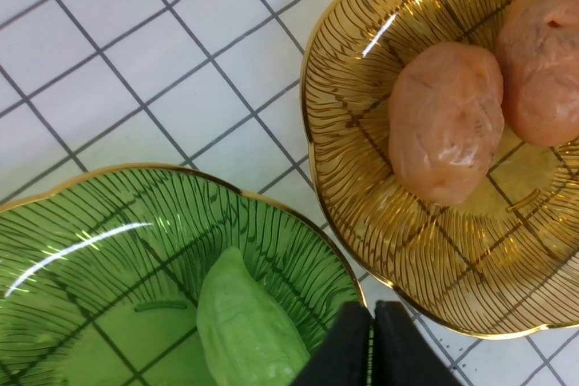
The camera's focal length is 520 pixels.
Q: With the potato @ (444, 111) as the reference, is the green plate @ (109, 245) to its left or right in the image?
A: Left
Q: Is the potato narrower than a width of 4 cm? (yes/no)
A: No
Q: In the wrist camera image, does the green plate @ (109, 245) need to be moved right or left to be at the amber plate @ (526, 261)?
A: Right
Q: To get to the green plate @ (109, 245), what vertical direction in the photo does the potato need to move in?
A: Down
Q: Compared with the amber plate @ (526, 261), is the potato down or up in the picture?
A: Up
